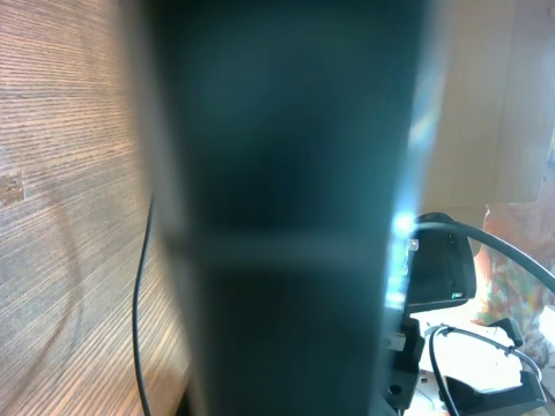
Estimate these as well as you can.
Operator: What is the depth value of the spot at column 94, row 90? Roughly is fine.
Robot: 301 mm
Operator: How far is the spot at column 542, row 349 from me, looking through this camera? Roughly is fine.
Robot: 2693 mm
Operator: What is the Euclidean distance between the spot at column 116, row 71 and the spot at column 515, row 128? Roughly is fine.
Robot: 940 mm
